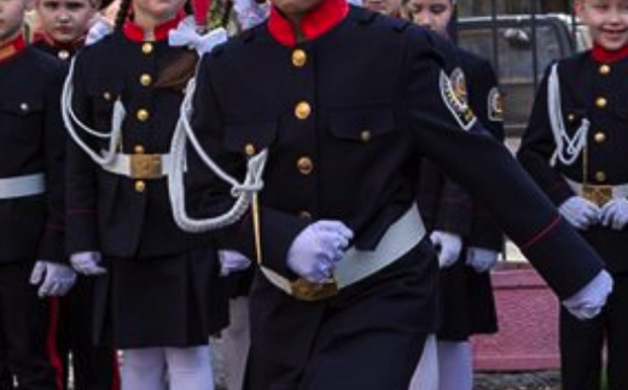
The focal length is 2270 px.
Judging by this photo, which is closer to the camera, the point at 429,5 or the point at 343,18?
the point at 343,18

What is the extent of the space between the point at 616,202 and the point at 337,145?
3032mm

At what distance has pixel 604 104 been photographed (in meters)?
8.20

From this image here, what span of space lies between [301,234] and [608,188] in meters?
3.36

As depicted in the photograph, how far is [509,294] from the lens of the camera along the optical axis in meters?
10.3

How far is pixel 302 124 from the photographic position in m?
5.31

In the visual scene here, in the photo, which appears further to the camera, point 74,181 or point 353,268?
point 74,181

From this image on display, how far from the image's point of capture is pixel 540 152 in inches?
329

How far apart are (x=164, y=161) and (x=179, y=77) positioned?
0.29 m

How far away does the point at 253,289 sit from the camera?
544 cm

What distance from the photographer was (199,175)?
5.48m

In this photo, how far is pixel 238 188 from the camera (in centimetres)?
532

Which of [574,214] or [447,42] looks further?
[574,214]

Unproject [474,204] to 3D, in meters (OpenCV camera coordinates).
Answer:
(0.58, 0.04, 8.26)

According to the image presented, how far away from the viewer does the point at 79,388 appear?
860 centimetres

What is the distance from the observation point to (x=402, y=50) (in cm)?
536

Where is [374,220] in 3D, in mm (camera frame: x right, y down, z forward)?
(141, 59, 5274)

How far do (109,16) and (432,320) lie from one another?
4989 mm

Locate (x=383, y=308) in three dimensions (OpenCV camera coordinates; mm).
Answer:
(158, 259, 5182)

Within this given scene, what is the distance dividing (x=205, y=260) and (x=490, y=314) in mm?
1281

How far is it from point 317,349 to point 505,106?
865cm
